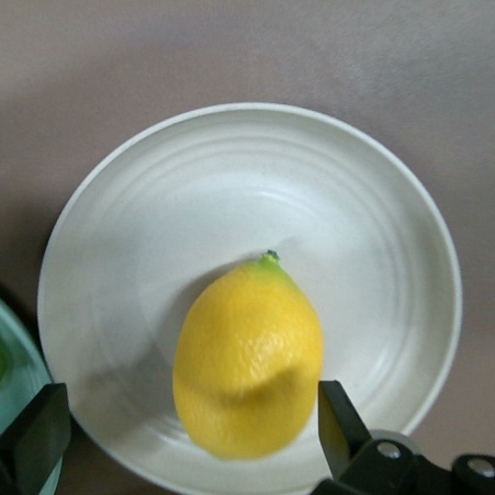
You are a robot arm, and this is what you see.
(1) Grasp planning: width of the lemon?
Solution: 6.8 cm
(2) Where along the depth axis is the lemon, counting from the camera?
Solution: 16.1 cm
